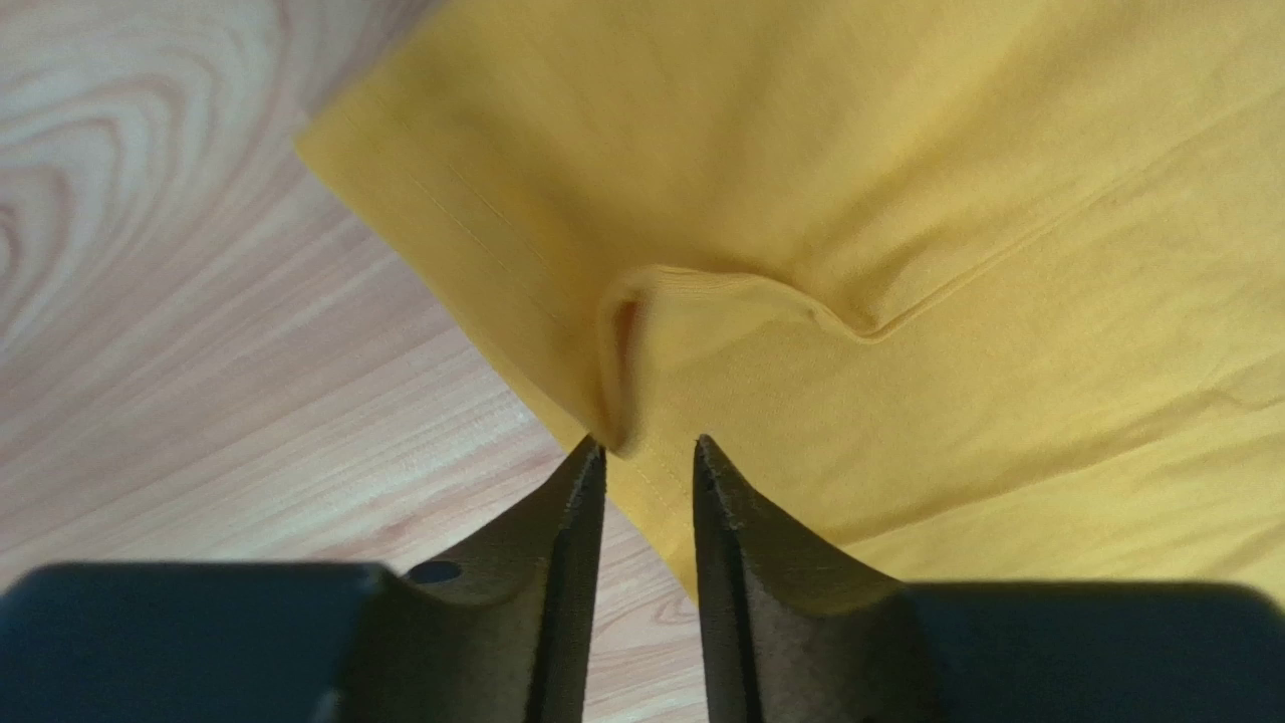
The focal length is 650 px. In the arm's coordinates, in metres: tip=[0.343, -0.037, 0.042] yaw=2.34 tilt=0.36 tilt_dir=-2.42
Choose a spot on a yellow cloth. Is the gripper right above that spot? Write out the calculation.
Yellow cloth: pixel (863, 234)
Going straight down, the gripper lands at: (647, 382)
Offset right in the picture ≈ 0.052 m
Offset up in the picture ≈ 0.041 m
Picture right, in the arm's axes = (cos(yaw), sin(yaw)) = (cos(2.34), sin(2.34)) = (-0.696, 0.718)
Picture up, in the arm's axes = (-sin(yaw), cos(yaw)) = (-0.718, -0.696)
Move = offset right × picture right + offset up × picture up = 0.052 × (-0.696, 0.718) + 0.041 × (-0.718, -0.696) = (-0.066, 0.009) m
Target = tip + move = (0.343, -0.037) + (-0.066, 0.009) = (0.277, -0.028) m
Length of the move = √((-0.066)² + 0.009²) = 0.067 m
Lined up (within 0.02 m)? 0.067 ≥ 0.02, so no
